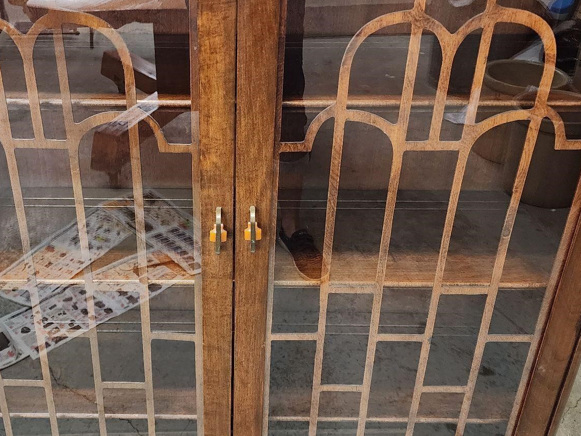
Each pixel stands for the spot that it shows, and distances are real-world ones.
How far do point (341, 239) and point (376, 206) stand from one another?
0.22ft

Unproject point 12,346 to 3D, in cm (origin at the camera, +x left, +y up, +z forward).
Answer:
(42, -20, 106)

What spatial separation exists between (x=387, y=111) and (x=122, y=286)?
441 mm

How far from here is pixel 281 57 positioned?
839 millimetres

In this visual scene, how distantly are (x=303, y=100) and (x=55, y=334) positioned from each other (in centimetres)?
52

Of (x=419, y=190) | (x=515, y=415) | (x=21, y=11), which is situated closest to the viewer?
(x=21, y=11)

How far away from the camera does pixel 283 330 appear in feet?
3.40

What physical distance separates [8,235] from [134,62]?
1.06 ft

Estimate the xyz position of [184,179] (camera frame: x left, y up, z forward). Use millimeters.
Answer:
(137, 50, 916)

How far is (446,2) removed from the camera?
84 cm

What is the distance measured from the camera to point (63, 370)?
1.08m

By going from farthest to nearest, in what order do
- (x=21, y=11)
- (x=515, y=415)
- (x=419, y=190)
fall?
1. (x=515, y=415)
2. (x=419, y=190)
3. (x=21, y=11)

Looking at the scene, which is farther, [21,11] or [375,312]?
[375,312]

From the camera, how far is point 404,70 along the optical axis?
2.88 feet

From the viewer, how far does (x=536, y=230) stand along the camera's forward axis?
0.99m

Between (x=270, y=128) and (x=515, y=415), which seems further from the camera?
(x=515, y=415)

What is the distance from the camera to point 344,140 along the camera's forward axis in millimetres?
924

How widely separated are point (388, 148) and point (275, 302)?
265 millimetres

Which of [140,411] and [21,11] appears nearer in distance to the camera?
[21,11]

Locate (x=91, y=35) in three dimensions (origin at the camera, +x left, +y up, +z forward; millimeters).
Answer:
(239, 219, 840)

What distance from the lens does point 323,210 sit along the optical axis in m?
0.97

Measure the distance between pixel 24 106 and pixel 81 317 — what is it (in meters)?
0.33

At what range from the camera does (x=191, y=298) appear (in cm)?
100
